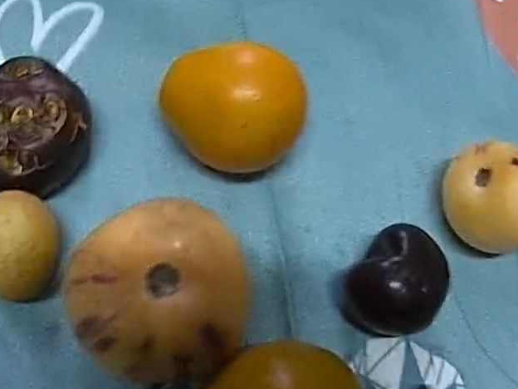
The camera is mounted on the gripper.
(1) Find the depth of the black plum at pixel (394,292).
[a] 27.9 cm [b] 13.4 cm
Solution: b
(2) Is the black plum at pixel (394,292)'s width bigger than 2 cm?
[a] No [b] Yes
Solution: b
